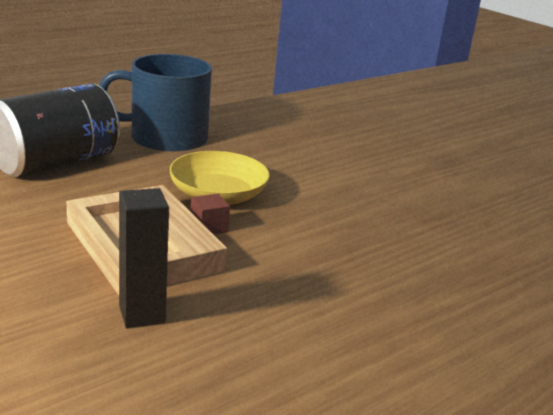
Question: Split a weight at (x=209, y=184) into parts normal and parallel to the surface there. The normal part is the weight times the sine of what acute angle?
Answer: 90°

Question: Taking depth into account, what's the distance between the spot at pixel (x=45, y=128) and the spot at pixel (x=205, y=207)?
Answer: 0.177 m

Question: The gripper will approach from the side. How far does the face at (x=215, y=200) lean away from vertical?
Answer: 90°

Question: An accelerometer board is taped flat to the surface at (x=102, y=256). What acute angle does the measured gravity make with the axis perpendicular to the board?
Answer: 89°

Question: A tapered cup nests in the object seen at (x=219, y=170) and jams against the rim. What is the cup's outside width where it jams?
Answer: 0.093 m

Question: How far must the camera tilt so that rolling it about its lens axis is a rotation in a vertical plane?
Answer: 27°

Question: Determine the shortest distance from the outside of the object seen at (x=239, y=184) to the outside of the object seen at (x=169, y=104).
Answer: 0.058 m

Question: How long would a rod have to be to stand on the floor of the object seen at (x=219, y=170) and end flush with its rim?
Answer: 0.019 m

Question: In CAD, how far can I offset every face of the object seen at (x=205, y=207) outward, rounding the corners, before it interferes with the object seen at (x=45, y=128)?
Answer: 0.139 m

